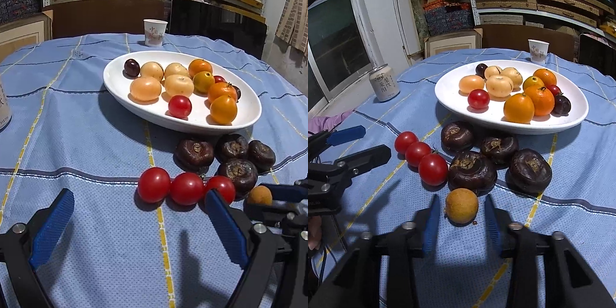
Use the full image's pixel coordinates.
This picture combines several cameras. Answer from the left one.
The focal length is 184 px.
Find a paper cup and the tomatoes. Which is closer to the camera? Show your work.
Paper cup: pixel (155, 32), depth ≈ 46.9 cm
Tomatoes: pixel (154, 184), depth ≈ 14.5 cm
Compare the depths: 14.5 < 46.9
Closer to the camera: tomatoes
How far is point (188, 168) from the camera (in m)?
0.188
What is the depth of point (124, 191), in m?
0.165
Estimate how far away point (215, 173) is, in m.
0.183
